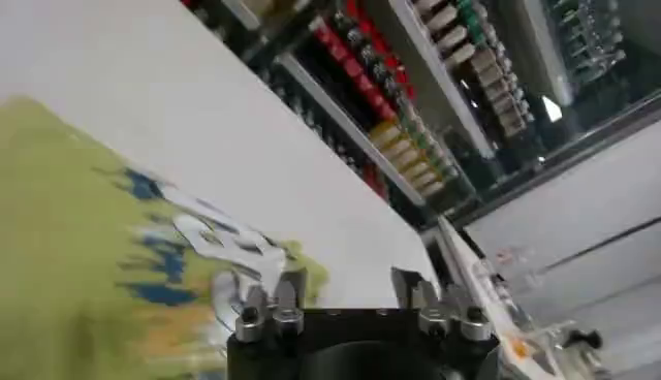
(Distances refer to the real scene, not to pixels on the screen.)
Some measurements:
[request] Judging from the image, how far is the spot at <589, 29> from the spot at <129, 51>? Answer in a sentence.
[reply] The straight-line distance between the spot at <589, 29> and the spot at <129, 51> is 1468 mm.
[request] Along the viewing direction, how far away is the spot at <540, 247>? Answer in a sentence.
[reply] Seen from the camera, the spot at <540, 247> lies at a depth of 2886 mm.
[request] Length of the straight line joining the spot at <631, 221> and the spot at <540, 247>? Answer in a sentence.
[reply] Taking depth into account, the spot at <631, 221> and the spot at <540, 247> are 679 mm apart.
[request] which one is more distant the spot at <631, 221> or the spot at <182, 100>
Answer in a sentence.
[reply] Checking the spot at <631, 221> against the spot at <182, 100>, the farther from the camera turns out to be the spot at <631, 221>.
